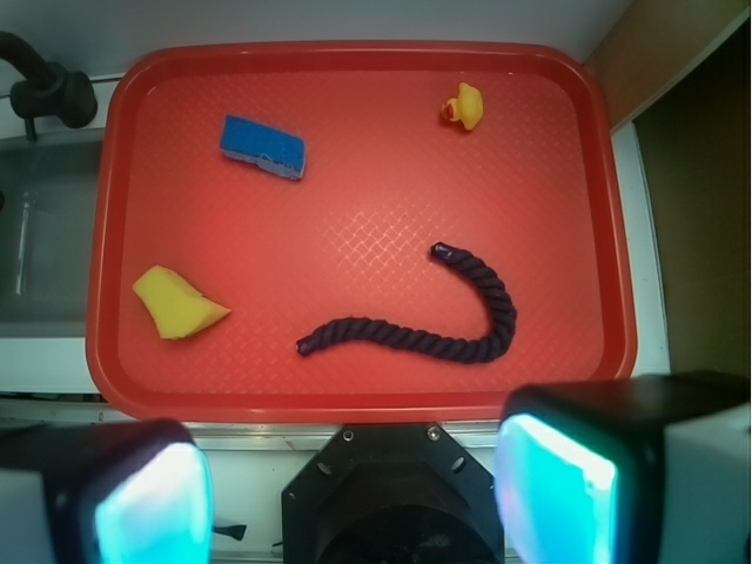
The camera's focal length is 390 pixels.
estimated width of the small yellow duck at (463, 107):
27mm.
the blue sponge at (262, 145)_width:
30mm.
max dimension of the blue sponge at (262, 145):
67mm.
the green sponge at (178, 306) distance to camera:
261mm.
